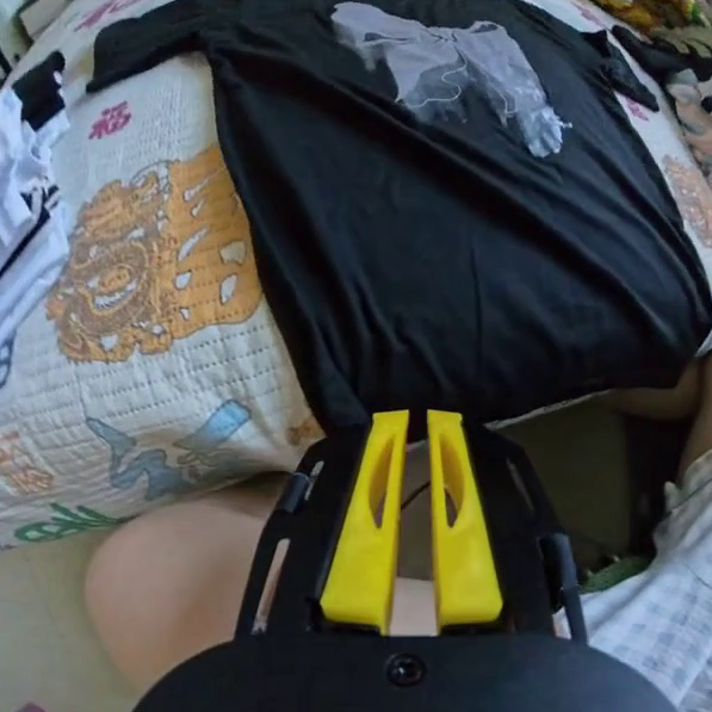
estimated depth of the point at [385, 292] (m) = 0.241
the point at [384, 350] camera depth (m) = 0.239
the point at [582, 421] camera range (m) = 0.786
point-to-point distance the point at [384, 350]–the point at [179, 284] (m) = 0.158
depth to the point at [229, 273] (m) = 0.234
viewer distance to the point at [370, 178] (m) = 0.260
